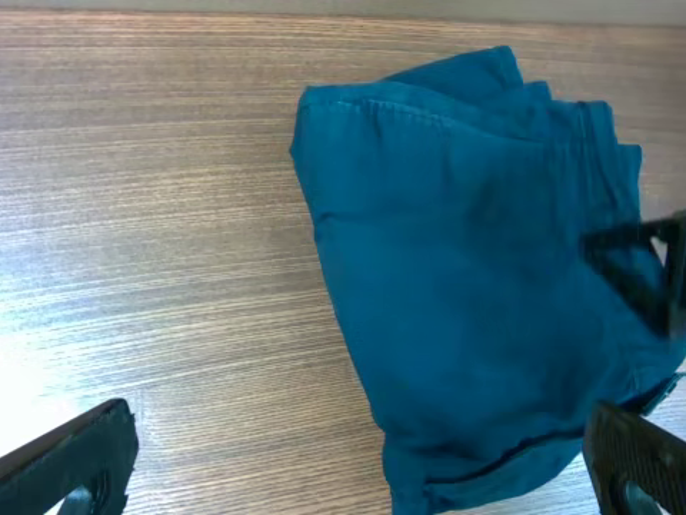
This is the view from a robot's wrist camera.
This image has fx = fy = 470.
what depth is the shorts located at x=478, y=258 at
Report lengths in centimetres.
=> 31.7
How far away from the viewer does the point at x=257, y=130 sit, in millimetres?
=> 356
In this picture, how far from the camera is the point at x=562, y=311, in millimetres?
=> 319
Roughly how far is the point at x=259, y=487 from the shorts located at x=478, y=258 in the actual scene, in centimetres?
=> 20.6
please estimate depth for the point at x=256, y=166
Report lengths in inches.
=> 13.7
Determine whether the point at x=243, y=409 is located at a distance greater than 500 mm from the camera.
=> nope
